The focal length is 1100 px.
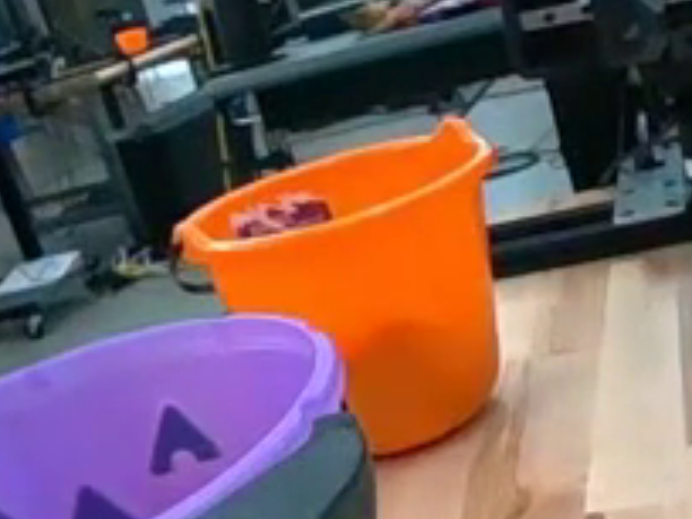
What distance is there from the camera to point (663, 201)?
2.485 feet

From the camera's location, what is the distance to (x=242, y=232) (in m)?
0.617

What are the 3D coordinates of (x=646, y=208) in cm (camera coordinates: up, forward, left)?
(3.6, 75.5, -21.2)

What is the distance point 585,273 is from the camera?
28.87 inches

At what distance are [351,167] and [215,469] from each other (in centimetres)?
26.6

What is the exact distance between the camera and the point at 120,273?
15.671 ft

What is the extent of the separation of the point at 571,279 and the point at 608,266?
0.096 feet

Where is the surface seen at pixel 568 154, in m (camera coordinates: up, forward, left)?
(0.107, 1.105, -0.229)

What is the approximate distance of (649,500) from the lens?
17.64 inches

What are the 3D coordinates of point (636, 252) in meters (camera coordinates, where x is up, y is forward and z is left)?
(0.005, 0.739, -0.201)

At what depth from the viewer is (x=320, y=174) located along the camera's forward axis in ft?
2.112

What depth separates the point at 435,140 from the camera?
0.609 metres

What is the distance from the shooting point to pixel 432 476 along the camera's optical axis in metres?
0.528

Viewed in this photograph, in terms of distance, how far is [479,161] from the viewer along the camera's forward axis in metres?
0.528
